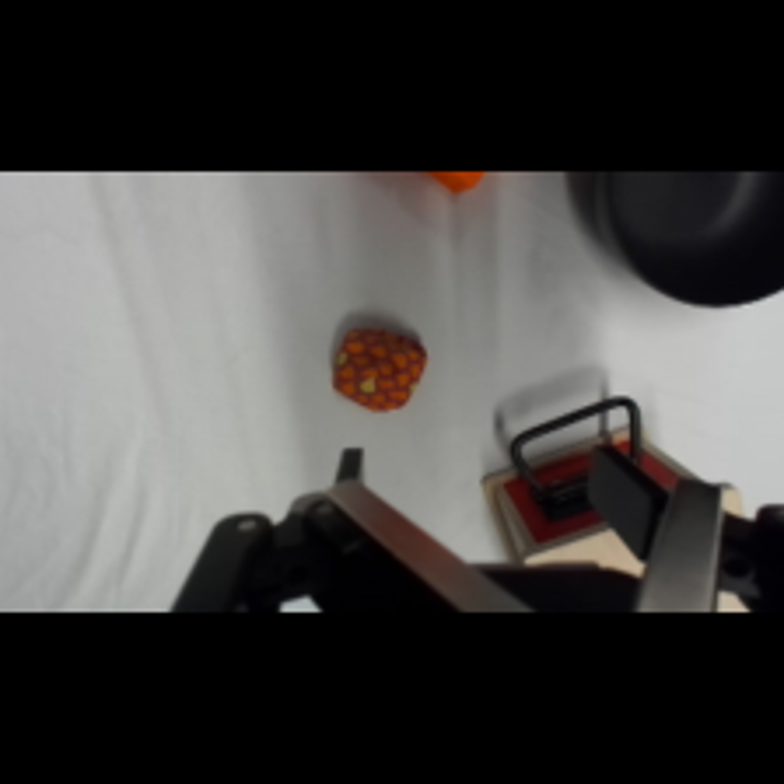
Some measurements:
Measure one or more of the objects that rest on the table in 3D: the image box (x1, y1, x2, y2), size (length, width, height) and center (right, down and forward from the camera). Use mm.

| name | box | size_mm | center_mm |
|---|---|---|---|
| orange object | [332, 329, 427, 413] | [61, 56, 52] | [-11, -21, 323] |

